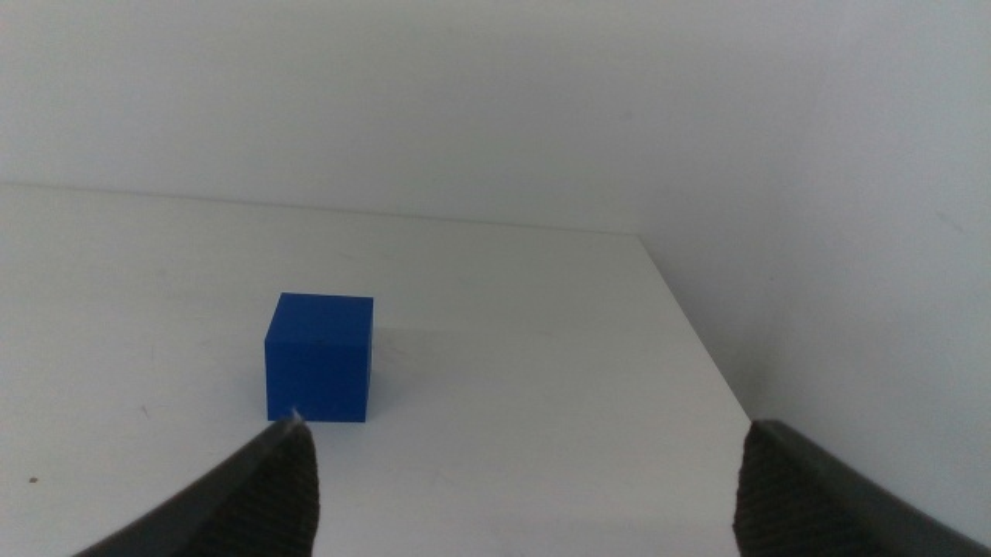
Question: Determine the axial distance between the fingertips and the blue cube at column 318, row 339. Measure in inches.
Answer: 9.0 in

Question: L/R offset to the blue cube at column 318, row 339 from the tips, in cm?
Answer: left: 9.8 cm

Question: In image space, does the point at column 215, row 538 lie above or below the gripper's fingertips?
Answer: below

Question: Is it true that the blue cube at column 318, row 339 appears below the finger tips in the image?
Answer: no

